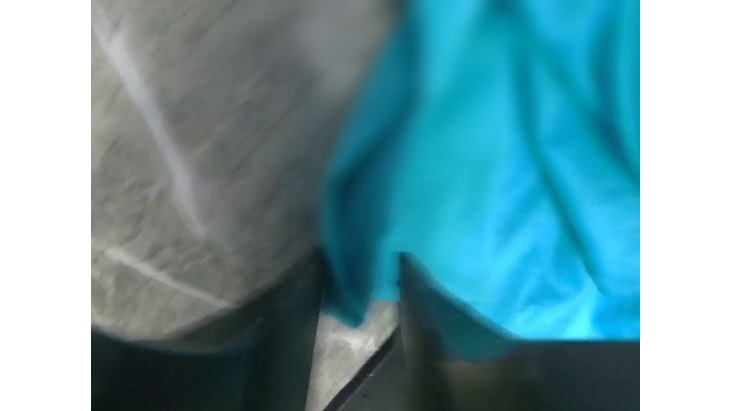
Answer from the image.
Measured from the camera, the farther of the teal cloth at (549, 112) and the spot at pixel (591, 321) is the spot at pixel (591, 321).
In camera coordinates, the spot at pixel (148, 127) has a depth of 107 mm.
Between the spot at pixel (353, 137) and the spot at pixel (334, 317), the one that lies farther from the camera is the spot at pixel (334, 317).
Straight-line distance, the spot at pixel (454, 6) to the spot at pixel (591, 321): 221 mm.
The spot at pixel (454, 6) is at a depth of 122 mm.
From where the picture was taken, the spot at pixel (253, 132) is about 122 mm away.
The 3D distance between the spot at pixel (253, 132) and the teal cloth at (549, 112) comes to 118 mm.
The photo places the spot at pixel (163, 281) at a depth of 125 mm.
